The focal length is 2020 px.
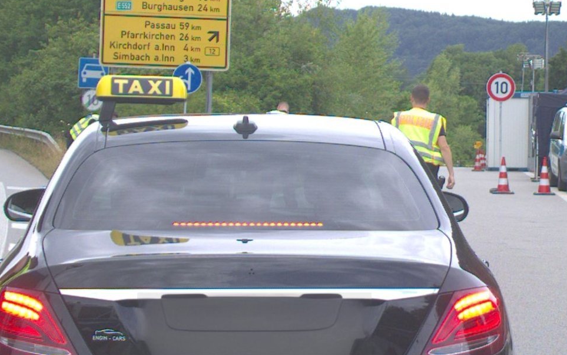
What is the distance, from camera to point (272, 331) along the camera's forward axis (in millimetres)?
6248

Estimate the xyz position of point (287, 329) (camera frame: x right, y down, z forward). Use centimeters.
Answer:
(1, 45, 610)

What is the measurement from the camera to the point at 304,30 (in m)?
63.3

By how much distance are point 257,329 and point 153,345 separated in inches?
12.4

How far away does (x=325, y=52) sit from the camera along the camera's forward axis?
208 feet

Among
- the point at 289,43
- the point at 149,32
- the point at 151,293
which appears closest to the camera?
the point at 151,293

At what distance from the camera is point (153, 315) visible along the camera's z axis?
6.15 metres

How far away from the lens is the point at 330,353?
624 centimetres

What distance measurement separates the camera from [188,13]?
170 ft

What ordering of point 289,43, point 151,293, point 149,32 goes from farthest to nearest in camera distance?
1. point 289,43
2. point 149,32
3. point 151,293

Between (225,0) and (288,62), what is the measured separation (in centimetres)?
921

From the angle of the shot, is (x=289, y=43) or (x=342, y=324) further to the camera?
(x=289, y=43)

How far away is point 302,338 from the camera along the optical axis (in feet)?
20.4

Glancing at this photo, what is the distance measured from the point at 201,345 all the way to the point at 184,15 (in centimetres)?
4606

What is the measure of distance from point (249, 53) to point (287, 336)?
45751mm

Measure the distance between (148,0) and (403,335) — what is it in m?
46.2

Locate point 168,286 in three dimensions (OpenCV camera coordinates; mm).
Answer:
(-346, 324, 6092)

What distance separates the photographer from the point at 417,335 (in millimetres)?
6113

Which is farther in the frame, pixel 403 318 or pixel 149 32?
pixel 149 32

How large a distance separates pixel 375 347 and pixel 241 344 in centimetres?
41

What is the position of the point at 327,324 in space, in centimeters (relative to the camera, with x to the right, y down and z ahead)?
(13, 44, 614)

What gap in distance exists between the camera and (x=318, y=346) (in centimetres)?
622
